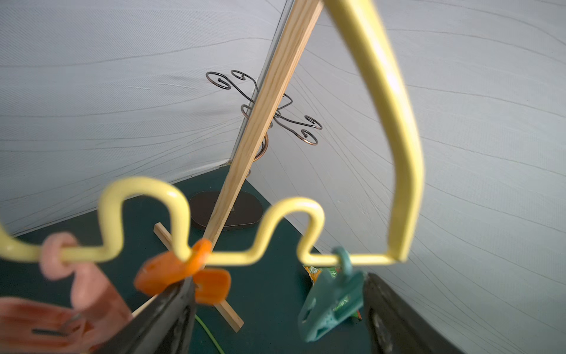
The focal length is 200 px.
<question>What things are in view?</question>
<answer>A yellow hanger, pink, orange and teal clips, a wooden post, curled metal hooks, white sheeting, a dark green floor and black gripper fingers.</answer>
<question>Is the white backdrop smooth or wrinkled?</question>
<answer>wrinkled</answer>
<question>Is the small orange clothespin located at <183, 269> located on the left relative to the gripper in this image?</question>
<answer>Yep.</answer>
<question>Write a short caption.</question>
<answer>A robot gripper is close to a wavy plastic hanger with colorful clips, in front of a wooden post and white sheeting.</answer>
